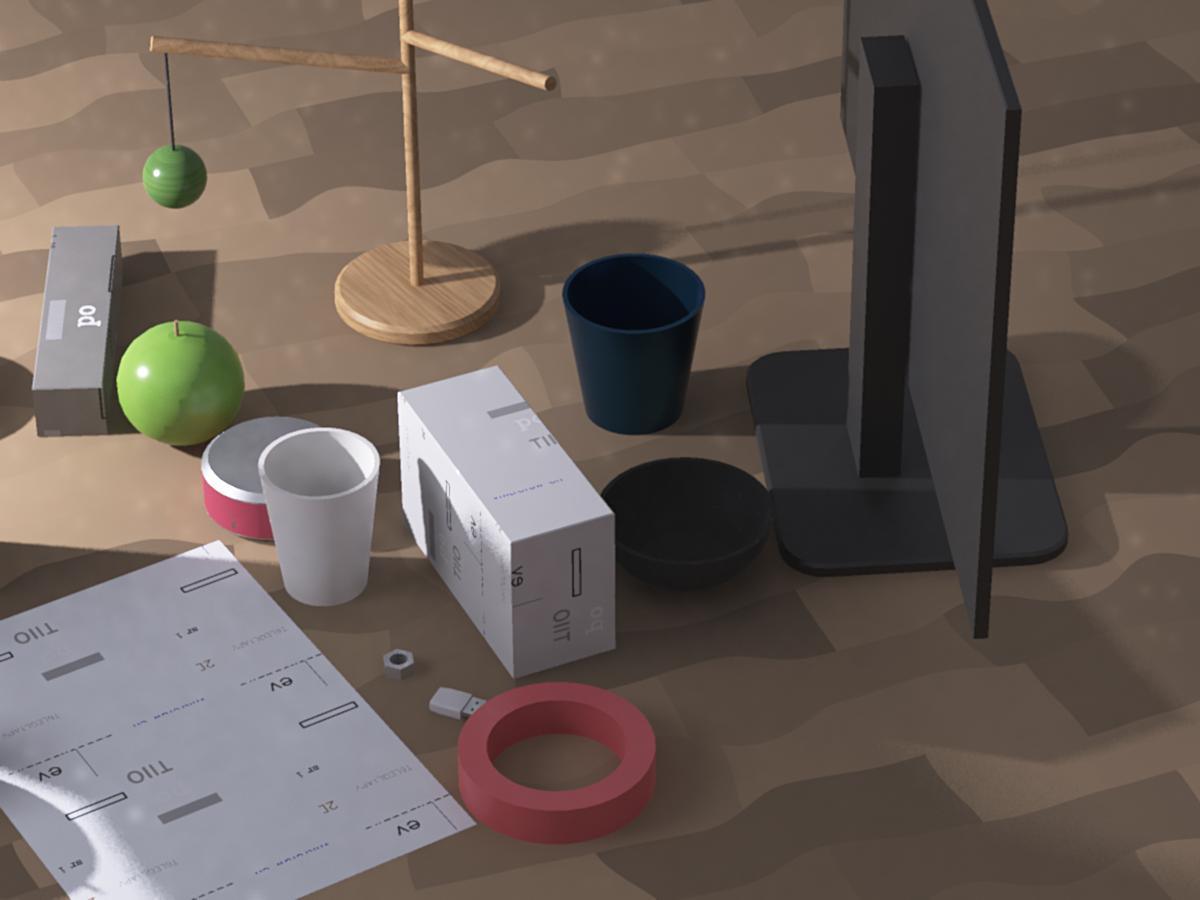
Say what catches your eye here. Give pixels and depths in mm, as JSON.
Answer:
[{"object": "monitor", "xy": [917, 326], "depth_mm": 2310}]

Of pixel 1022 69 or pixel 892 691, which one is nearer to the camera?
pixel 892 691

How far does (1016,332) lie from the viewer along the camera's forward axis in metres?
2.541

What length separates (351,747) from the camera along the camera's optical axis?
2.221 metres

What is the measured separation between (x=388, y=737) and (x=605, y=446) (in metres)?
0.296

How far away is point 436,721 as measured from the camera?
2238mm

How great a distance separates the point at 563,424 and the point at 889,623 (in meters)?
0.271

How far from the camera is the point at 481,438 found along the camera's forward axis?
2.289 metres

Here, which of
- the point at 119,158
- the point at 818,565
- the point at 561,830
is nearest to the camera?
the point at 561,830

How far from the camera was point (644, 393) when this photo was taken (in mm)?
2430

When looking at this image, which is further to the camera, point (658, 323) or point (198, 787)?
point (658, 323)

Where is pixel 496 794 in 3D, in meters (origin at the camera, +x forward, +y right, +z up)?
(2.152, -0.055, -0.183)

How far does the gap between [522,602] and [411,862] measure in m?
0.173

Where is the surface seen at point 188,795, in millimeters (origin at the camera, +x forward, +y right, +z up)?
(2189, -223, -187)

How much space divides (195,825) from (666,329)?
43.9cm

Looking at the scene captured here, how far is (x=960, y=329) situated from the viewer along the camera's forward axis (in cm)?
215.3

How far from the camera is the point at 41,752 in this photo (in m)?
2.219

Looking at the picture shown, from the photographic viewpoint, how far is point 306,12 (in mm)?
2870
